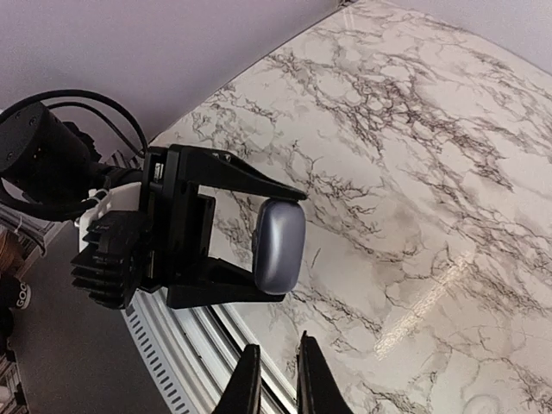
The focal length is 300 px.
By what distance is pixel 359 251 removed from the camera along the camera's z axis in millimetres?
353

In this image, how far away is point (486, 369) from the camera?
23.5cm

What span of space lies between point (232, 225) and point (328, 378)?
14.41 inches

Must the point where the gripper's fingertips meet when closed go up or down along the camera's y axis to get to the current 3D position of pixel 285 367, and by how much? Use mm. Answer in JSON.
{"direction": "down", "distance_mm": 139}

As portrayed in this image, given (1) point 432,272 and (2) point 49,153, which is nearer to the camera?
(2) point 49,153

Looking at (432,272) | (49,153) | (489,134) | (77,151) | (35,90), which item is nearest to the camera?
(49,153)

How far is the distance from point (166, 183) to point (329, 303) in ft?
0.810

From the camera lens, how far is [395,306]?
0.308 metres

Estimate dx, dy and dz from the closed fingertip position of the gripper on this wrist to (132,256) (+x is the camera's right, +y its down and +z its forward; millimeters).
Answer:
(-66, -27, 37)

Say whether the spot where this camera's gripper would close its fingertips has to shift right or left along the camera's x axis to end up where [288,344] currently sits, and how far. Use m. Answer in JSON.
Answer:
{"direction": "right", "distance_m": 0.022}

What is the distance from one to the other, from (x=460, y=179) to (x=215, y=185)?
0.342 metres

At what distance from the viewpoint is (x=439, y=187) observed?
0.354 metres

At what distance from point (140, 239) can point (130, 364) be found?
1.142 feet

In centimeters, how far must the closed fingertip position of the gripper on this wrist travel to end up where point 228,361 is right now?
28.7

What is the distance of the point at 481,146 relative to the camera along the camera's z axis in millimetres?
357

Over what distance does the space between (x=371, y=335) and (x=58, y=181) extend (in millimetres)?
336

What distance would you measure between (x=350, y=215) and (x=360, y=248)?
0.048 meters

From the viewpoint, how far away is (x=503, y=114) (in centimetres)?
36.5

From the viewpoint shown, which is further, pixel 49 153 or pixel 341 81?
pixel 341 81

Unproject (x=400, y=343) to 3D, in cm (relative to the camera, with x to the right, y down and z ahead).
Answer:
(14.8, 15.5, 28.7)

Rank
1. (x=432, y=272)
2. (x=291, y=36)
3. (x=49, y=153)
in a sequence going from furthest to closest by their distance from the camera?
(x=291, y=36) > (x=432, y=272) > (x=49, y=153)

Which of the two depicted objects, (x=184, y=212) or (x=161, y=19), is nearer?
(x=184, y=212)

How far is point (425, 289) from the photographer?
305 millimetres

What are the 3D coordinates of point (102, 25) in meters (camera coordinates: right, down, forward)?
(-0.314, -0.338, 0.430)

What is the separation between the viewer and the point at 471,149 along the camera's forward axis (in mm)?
361

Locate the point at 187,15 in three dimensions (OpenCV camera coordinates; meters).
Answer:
(-0.168, -0.393, 0.516)

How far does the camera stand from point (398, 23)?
0.540 m
